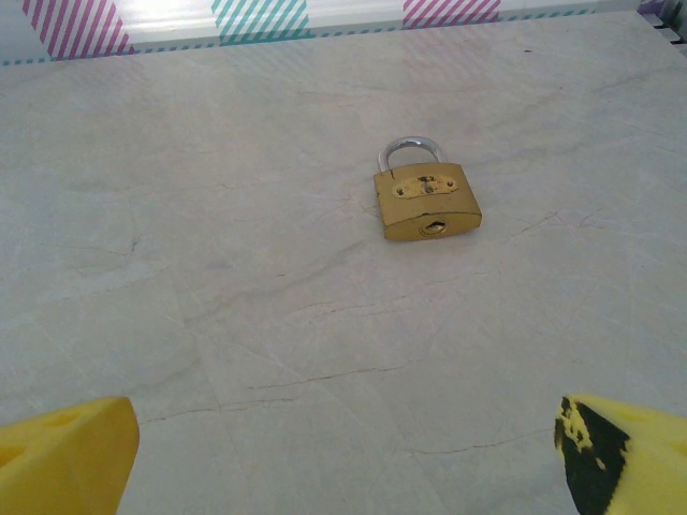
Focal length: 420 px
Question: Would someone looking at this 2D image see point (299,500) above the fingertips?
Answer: No.

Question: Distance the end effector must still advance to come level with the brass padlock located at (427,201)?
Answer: The brass padlock located at (427,201) lies ahead of the gripper tips, along the gripper axis, by 13.5 cm.

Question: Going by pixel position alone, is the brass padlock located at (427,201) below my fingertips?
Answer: No.

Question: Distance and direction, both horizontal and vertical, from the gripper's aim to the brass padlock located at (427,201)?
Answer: The lateral and vertical move bringing the gripper in line with the brass padlock located at (427,201) is 4.3 cm right and 0.5 cm up.

